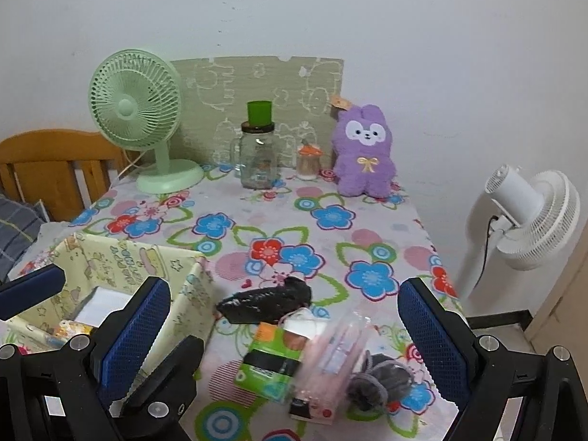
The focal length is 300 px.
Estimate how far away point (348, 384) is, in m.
0.23
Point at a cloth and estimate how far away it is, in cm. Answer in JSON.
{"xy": [358, 247], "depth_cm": 46.9}
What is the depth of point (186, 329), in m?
0.24
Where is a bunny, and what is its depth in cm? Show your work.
Pixel: (361, 139)
Opposite edges: (336, 154), (390, 150)
Size in the image = √((390 − 336)² + (154 − 150)²) = 54 px
True size ≈ 12.2 cm
Distance = focal length × true size ÷ size in the image = 300 × 12.2 ÷ 54 = 67.8 cm
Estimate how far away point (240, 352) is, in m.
0.30
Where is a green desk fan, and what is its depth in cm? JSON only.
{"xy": [135, 98], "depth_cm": 49.0}
